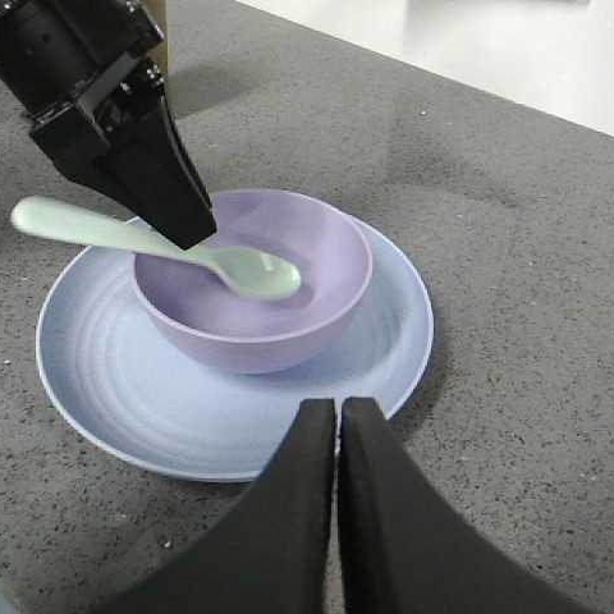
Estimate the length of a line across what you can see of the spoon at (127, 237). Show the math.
Physical span ≈ 16.0 cm
Endpoints: (17, 205), (299, 287)
Apparent span = √((299 − 17)² + (287 − 205)²) = 294 px
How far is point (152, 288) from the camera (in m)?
0.348
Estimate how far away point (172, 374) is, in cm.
35.6
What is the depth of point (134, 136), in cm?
28.7
